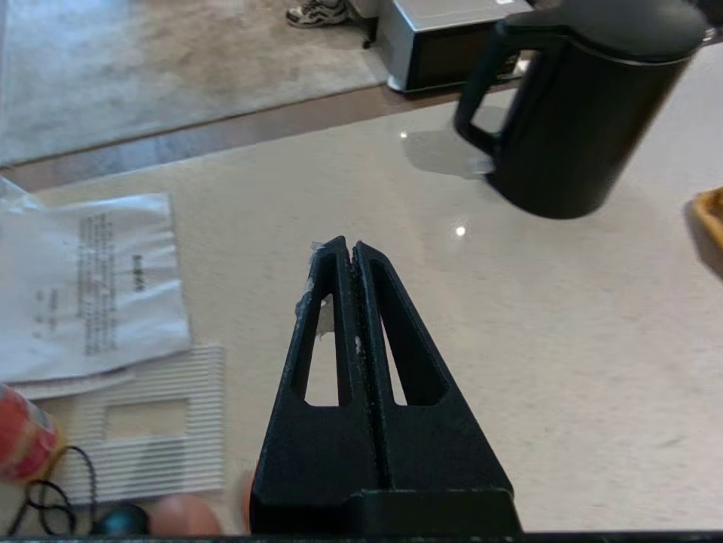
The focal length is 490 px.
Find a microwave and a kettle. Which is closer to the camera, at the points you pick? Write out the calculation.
Microwave: pixel (433, 31), depth ≈ 166.7 cm
Kettle: pixel (617, 46), depth ≈ 38.4 cm
Compare the depths: 38.4 < 166.7
Closer: kettle
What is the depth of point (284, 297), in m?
0.47
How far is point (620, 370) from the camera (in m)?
0.43
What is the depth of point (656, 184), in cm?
54.8
